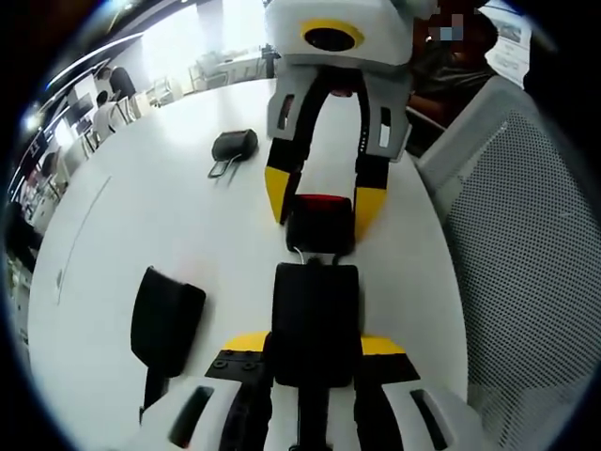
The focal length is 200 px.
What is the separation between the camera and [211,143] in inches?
9.74

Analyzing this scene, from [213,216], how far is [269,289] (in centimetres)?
9.3

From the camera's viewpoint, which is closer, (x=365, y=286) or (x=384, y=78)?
(x=384, y=78)

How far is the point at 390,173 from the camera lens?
21.1cm

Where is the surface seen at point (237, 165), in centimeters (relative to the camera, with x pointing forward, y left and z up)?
(21.3, 8.6, 8.8)

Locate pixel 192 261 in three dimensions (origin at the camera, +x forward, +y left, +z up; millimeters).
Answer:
(149, 101, -19)

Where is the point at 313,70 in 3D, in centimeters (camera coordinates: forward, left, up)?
(10.1, -0.2, 11.7)

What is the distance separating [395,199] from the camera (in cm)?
18.8

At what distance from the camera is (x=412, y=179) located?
20.7cm

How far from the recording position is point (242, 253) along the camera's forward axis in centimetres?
15.4

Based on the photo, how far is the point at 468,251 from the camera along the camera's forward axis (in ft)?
0.515

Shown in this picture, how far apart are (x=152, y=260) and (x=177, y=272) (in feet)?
0.125

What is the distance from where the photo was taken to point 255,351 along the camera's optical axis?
8.0cm

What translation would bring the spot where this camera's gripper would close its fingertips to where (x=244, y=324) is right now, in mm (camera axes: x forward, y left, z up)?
(10, 49, -1)

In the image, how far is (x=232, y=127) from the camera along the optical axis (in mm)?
272

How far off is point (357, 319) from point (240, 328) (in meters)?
0.080

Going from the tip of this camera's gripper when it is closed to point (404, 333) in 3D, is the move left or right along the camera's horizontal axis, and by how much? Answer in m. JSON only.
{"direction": "right", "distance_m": 0.065}

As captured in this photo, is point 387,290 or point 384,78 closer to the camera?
point 384,78

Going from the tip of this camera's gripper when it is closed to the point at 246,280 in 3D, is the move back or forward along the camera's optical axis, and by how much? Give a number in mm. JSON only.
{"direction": "forward", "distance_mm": 27}

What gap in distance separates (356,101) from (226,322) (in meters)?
0.447

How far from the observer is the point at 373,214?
13.7 centimetres

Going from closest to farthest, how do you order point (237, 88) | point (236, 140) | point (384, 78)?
point (384, 78) → point (236, 140) → point (237, 88)

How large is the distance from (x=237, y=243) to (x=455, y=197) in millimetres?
234

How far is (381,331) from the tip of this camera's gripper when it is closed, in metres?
0.048

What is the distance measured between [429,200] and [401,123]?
119mm

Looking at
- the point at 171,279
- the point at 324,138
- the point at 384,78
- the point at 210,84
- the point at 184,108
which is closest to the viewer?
the point at 384,78

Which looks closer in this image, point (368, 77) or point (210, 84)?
point (368, 77)
